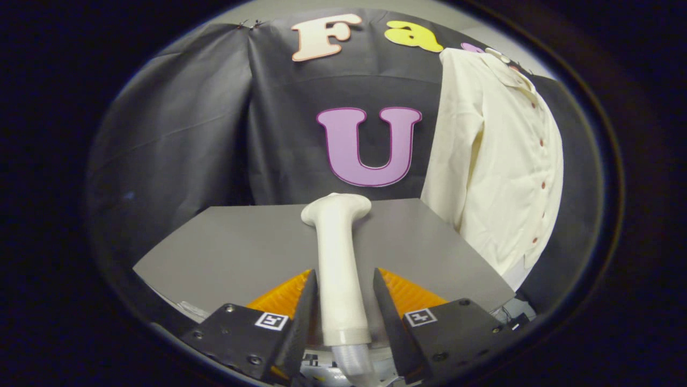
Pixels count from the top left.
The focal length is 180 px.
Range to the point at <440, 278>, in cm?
Close to 14.3 cm.
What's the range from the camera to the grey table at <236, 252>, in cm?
Roughly 19.5 cm from the viewpoint.
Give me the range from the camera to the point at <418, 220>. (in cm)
It's roughly 26.8 cm from the lens.
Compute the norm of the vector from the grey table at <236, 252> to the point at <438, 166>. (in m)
Straight line: 0.348 m.
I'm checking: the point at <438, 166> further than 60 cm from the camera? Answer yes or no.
no
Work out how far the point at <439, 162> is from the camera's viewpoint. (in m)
It's roughly 0.263 m from the lens.
